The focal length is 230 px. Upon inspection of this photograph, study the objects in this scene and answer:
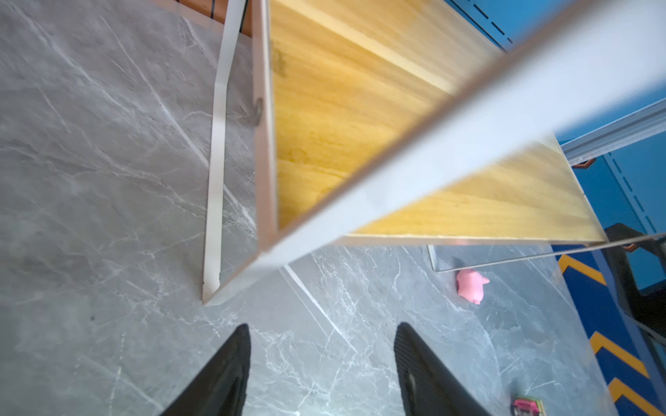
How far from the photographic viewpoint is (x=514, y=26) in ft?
1.102

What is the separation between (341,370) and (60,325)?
7.94 inches

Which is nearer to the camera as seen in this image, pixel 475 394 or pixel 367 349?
pixel 367 349

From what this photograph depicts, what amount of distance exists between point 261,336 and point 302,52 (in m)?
0.190

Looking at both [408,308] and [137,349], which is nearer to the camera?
[137,349]

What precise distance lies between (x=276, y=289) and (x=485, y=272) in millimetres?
359

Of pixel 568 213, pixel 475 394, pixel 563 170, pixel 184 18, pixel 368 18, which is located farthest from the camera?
pixel 475 394

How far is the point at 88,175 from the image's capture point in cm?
16.9

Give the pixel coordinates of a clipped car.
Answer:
(527, 406)

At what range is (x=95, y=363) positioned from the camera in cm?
14.1

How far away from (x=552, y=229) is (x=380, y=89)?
0.457ft

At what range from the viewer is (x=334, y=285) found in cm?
23.8

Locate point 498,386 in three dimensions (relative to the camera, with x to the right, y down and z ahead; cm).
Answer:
(23.0, 22.7, 30.8)

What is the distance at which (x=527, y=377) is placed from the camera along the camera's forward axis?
1.136ft

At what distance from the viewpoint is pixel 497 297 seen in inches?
14.89

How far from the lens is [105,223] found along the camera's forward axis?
0.541 ft

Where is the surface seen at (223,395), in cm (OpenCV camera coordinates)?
(-3.0, 5.3, 6.9)

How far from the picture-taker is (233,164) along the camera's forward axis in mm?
227
